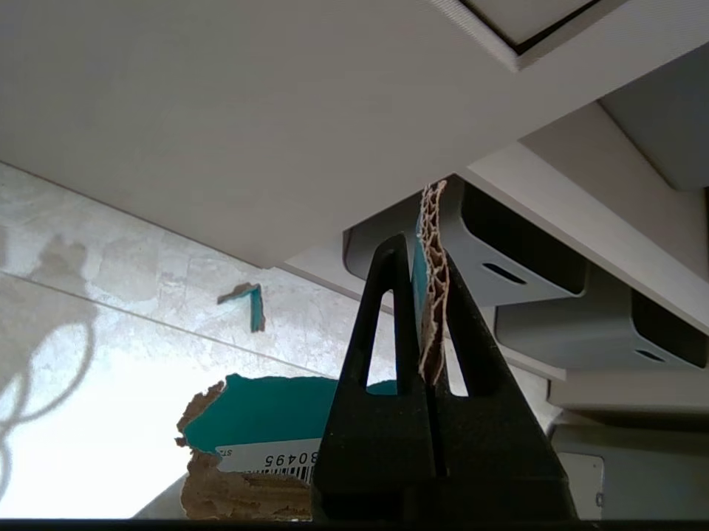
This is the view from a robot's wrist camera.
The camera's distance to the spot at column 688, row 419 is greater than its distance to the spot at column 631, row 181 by 288 mm.
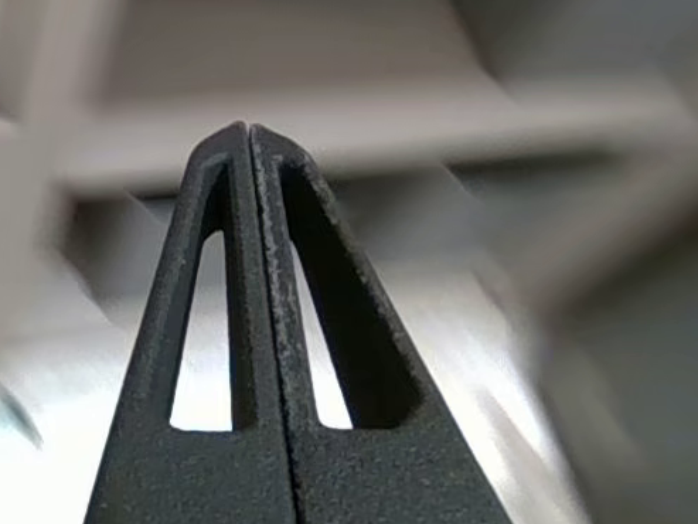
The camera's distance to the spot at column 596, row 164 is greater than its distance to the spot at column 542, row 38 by 258 mm.
